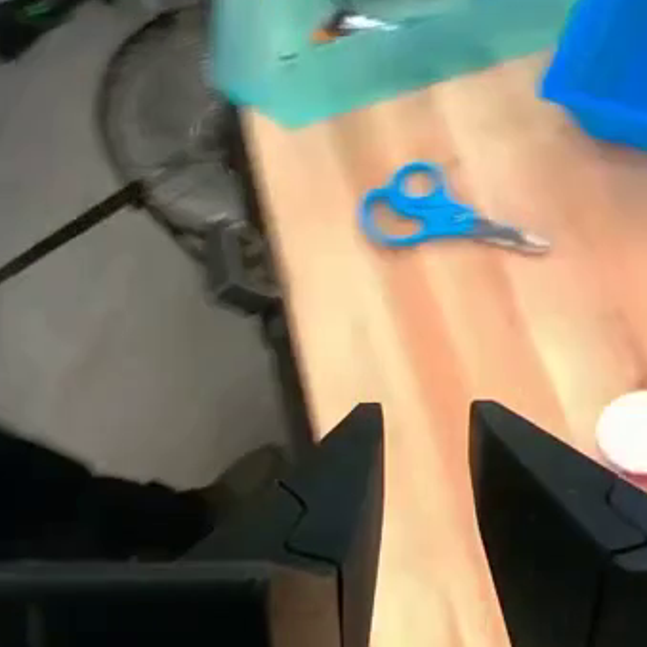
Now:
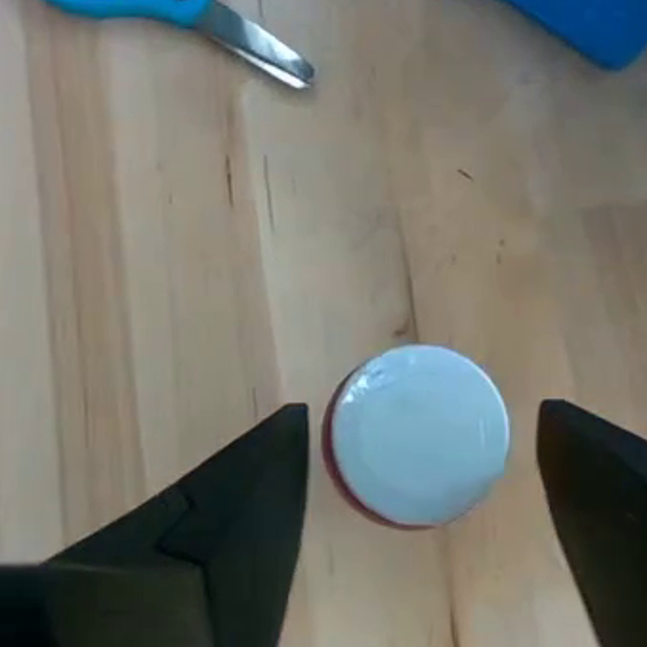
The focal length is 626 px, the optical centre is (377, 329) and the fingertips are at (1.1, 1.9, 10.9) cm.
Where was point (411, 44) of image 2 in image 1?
[602, 202]
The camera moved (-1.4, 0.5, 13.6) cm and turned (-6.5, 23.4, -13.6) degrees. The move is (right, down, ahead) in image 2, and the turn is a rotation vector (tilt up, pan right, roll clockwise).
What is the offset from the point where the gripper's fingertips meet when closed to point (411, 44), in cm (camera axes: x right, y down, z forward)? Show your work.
In image 1: (602, 202)
Lens distortion: small
With the camera's turn undone = (602, 202) rotated by (6.5, -23.4, 13.6) degrees = (372, 162)
Shift in y = 162 - 44 = 118 px
Pixels from centre = 162 - 329 = -167 px
Depth = (focal length * move down - pixels from centre * move ahead) / shift = (626 * 0.5 - (-167) * 13.6) / 118 = (313 - (-2271.2)) / 118 = 2584.2 / 118 = 21.9 cm
Right of the camera = (x - centre x) * depth / focal length = (411 - 377) * 21.9 / 626 = 1.2 cm
Down from the camera = (y - centre y) * depth / focal length = (44 - 329) * 21.9 / 626 = -10.0 cm
From the fingertips = (right, down, depth) - fingertips = (1.2, -10.0, 21.9) - (1.1, 1.9, 10.9) = (0.1, -11.9, 11.0) cm
Would closing now pinch that exact spot? no
